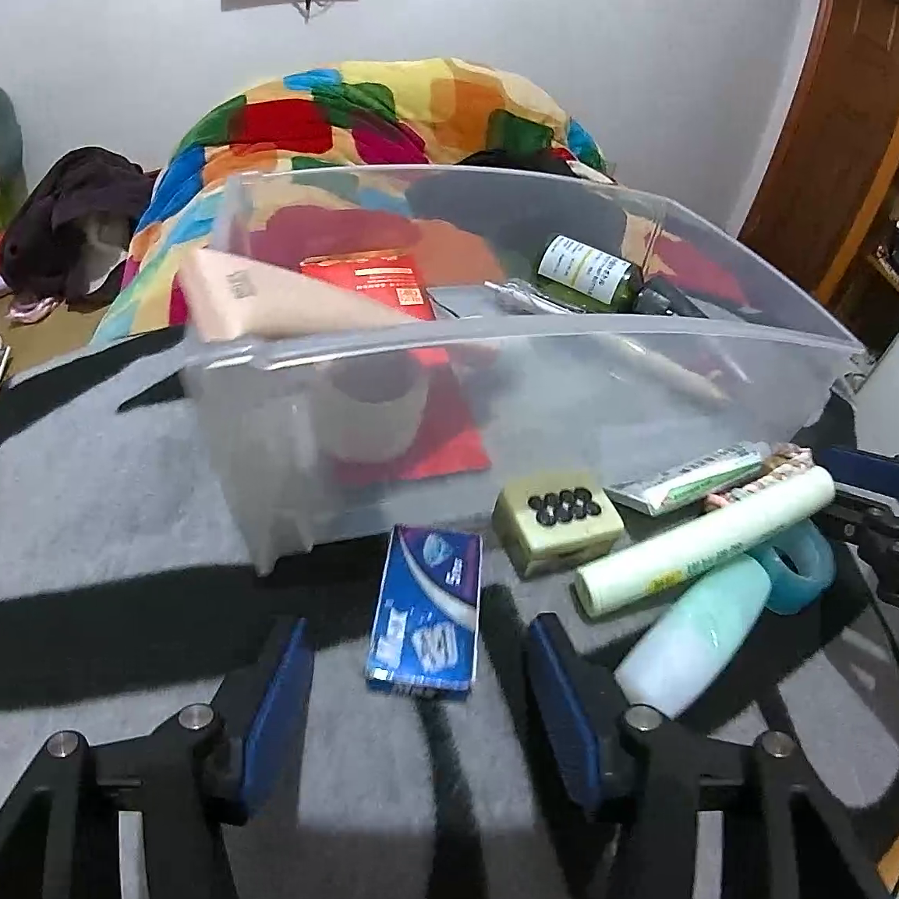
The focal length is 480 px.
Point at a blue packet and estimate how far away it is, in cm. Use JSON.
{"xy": [426, 609], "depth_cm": 12.5}
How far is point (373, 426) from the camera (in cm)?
10.7
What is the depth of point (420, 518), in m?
0.147
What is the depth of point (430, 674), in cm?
11.4
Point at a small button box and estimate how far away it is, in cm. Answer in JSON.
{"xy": [557, 519], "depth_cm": 13.6}
